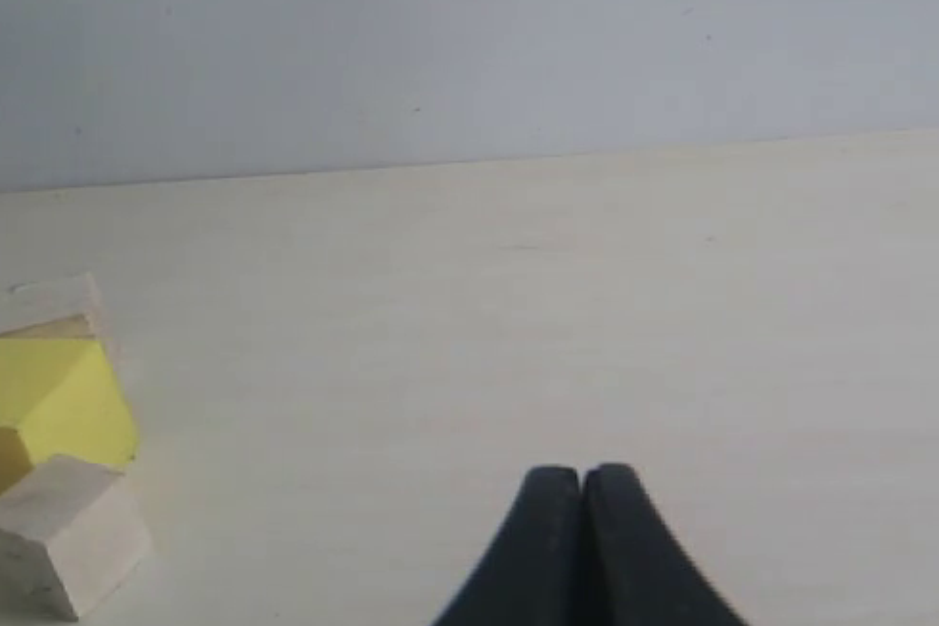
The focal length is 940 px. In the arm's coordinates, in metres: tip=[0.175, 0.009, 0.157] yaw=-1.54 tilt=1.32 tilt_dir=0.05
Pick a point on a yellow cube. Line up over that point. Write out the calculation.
Yellow cube: at (39, 397)
Going straight down, the gripper lands: below the picture
Gap right in the picture ≈ -0.222 m
Gap up in the picture ≈ 0.207 m
Picture right, in the arm's axes = (cos(yaw), sin(yaw)) = (cos(-1.54), sin(-1.54)) = (0.031, -1.000)
Picture up, in the arm's axes = (-sin(yaw), cos(yaw)) = (1.000, 0.031)
Move = gap right × picture right + gap up × picture up = -0.222 × (0.031, -1.000) + 0.207 × (1.000, 0.031) = (0.200, 0.228) m
New position = tip + move = (0.175, 0.009) + (0.200, 0.228) = (0.375, 0.237) m
Length of the move = √(0.200² + 0.228²) = 0.303 m
Lined up before moving (within 0.02 m)? 0.303 ≥ 0.02, so no
